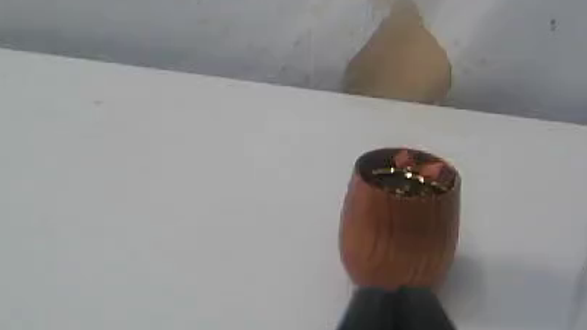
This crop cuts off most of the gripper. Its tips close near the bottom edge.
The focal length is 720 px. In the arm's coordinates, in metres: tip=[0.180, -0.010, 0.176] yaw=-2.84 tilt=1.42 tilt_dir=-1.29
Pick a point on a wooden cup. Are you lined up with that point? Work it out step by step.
Wooden cup: at (399, 219)
Spot straight below the gripper: below the image
Offset right in the image ≈ 0.030 m
Offset up in the image ≈ 0.242 m
Image right, in the arm's axes = (cos(yaw), sin(yaw)) = (cos(-2.84), sin(-2.84)) = (-0.955, -0.297)
Image up, in the arm's axes = (-sin(yaw), cos(yaw)) = (0.297, -0.955)
Move = offset right * image right + offset up * image up = 0.030 * (-0.955, -0.297) + 0.242 * (0.297, -0.955) = (0.043, -0.240) m
Goal = tip + move = (0.180, -0.010) + (0.043, -0.240) = (0.223, -0.250) m
Distance to move = sqrt(0.043^2 + (-0.240)^2) = 0.244 m
Lined up (within 0.02 m)? 0.244 >= 0.02, so no
